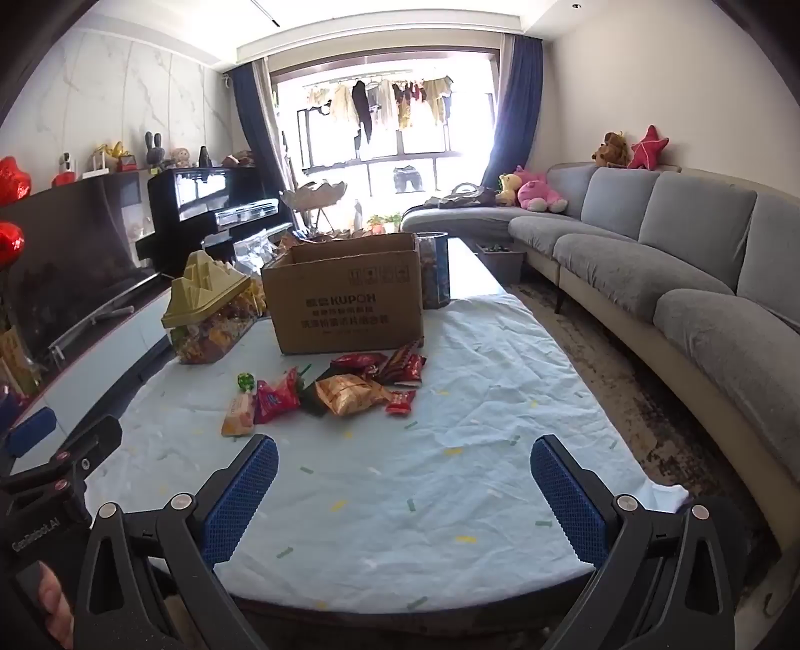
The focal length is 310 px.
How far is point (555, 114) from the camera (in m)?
2.111
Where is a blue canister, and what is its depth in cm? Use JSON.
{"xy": [434, 270], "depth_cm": 55.4}
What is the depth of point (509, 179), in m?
2.307
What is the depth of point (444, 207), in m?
2.096
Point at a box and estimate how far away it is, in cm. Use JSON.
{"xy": [350, 308], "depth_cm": 43.0}
